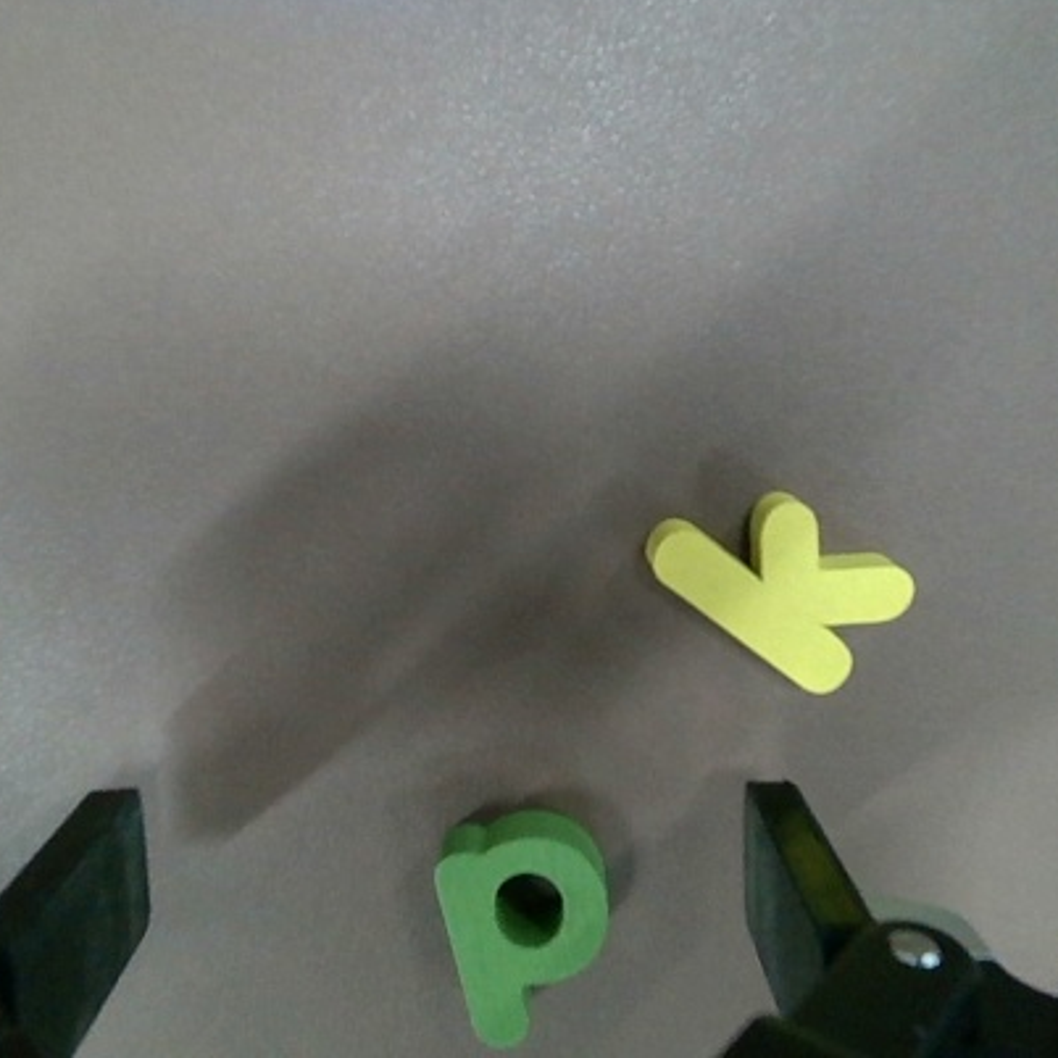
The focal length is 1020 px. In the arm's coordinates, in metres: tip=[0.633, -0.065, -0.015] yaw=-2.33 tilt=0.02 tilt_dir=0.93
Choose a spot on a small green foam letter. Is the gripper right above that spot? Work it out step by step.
Small green foam letter: at (522, 880)
Spot straight below the gripper: (446, 801)
Gap right in the image ≈ 0.013 m
Gap up in the image ≈ -0.009 m
Image right, in the arm's axes = (cos(yaw), sin(yaw)) = (cos(-2.33), sin(-2.33)) = (-0.688, -0.725)
Image up, in the arm's axes = (-sin(yaw), cos(yaw)) = (0.725, -0.688)
Move = gap right × image right + gap up × image up = 0.013 × (-0.688, -0.725) + (-0.009) × (0.725, -0.688) = (-0.015, -0.003) m
Goal = tip + move = (0.633, -0.065) + (-0.015, -0.003) = (0.618, -0.068) m
Length of the move = √((-0.015)² + (-0.003)²) = 0.015 m
Lined up (within 0.02 m)? 0.015 < 0.02, so yes
